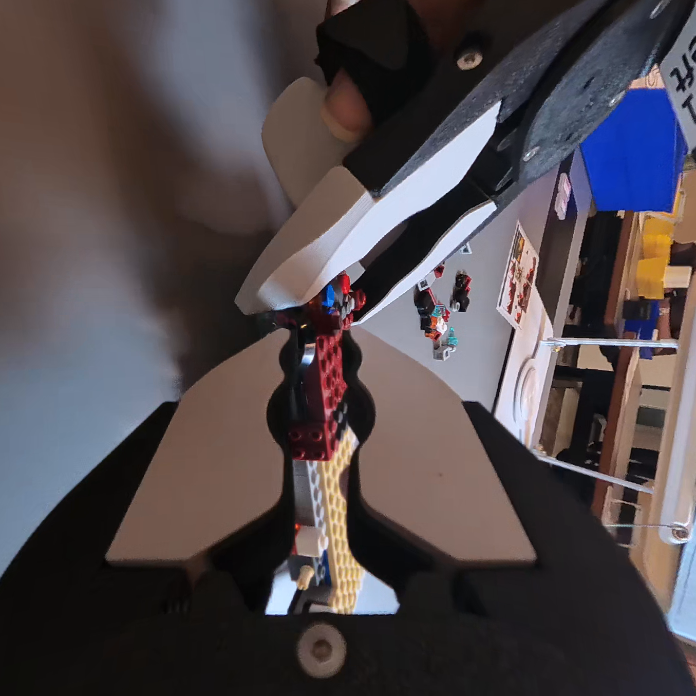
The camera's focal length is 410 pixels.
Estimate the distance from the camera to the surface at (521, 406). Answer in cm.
about 48.9 centimetres
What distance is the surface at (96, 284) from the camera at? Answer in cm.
about 12.6 centimetres
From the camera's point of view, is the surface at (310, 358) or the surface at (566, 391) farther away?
the surface at (566, 391)
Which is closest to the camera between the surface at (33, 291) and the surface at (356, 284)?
the surface at (33, 291)
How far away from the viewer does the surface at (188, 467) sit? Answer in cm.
about 7.6 centimetres
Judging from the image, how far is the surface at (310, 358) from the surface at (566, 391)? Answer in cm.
about 332.2 centimetres
